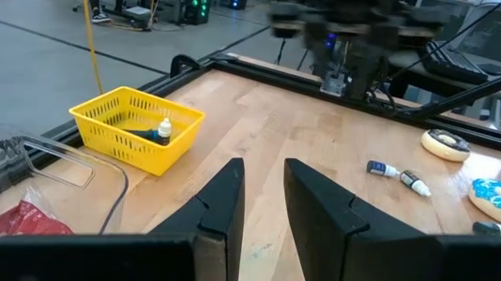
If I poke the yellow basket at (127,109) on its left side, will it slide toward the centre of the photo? Yes.
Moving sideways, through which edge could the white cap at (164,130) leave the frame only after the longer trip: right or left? Right.
